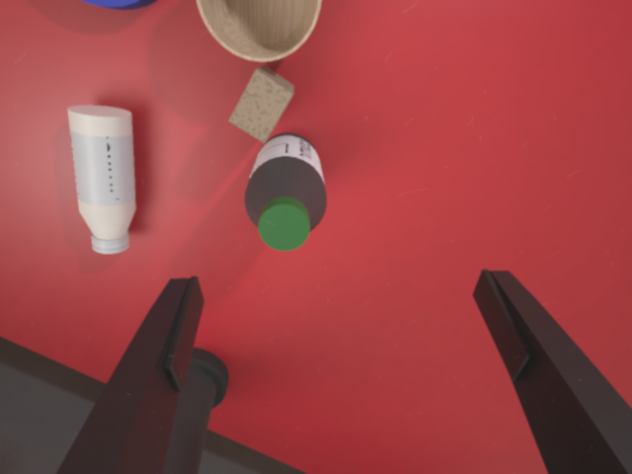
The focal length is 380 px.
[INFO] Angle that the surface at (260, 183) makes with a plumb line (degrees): 28
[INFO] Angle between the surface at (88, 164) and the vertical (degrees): 83
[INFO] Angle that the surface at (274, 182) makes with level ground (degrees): 62
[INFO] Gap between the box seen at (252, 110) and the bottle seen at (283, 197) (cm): 0.9
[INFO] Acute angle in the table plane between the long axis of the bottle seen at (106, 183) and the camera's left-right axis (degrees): 81
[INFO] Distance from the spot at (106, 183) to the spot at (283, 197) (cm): 17.1
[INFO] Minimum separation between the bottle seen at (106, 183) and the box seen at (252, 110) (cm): 8.6
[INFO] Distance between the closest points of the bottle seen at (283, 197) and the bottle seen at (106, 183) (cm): 10.2
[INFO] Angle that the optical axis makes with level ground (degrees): 64
